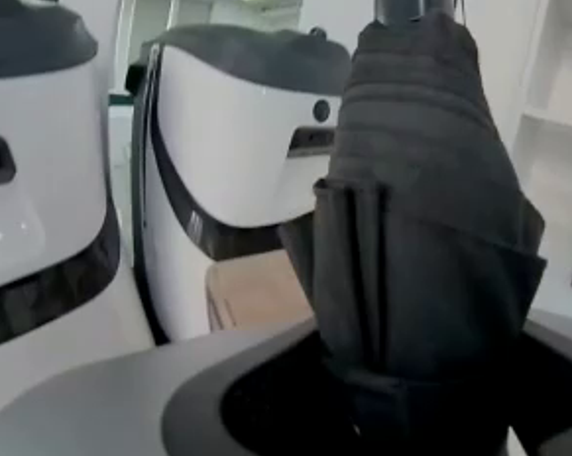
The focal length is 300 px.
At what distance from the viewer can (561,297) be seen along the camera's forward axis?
0.996ft

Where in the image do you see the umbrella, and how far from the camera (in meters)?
(413, 240), 0.063 meters

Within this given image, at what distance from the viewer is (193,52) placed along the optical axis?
0.56 m

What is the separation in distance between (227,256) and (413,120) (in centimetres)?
64.0

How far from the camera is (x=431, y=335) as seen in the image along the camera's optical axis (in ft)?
0.21

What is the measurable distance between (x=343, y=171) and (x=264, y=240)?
0.63 metres

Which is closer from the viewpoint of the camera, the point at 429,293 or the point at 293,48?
the point at 429,293

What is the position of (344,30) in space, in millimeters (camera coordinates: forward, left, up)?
(995, -174, 760)

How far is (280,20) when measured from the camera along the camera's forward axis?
182.01 inches

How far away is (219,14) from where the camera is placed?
16.530 ft

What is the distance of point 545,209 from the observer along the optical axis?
20.48 inches

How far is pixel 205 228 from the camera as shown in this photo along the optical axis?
67.1cm

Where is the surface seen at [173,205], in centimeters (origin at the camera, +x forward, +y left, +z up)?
(69.1, 24.5, 4.4)

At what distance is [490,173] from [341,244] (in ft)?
0.15

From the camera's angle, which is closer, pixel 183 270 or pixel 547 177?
pixel 547 177

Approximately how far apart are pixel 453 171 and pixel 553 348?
0.06 metres

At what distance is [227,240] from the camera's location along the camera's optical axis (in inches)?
26.64

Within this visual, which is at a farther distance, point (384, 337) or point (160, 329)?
point (160, 329)
